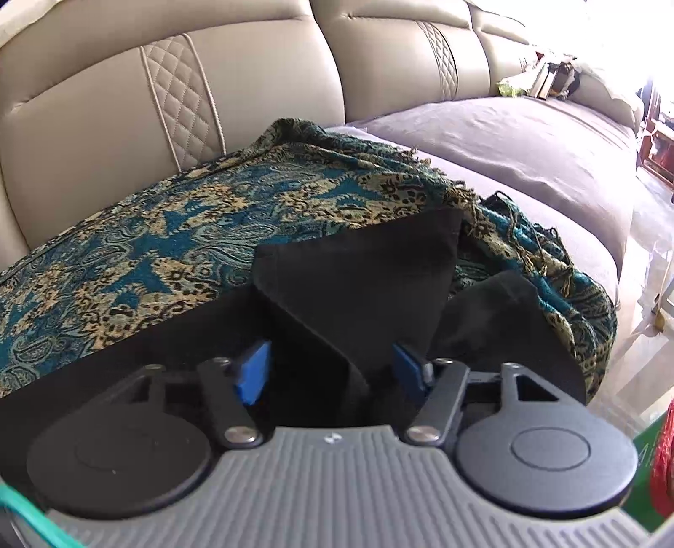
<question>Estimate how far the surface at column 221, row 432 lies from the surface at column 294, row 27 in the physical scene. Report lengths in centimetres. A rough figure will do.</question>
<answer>65 centimetres</answer>
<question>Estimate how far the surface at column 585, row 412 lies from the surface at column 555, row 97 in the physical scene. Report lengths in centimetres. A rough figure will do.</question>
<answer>139 centimetres</answer>
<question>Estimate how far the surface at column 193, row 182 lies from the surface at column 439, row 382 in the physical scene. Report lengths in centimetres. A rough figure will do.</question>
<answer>40 centimetres</answer>
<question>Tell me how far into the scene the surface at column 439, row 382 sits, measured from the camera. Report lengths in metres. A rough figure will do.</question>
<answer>0.08 metres</answer>
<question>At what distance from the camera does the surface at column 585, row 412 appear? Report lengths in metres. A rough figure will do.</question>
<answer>0.05 metres</answer>
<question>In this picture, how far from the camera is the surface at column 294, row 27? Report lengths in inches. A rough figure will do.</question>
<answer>18 inches</answer>
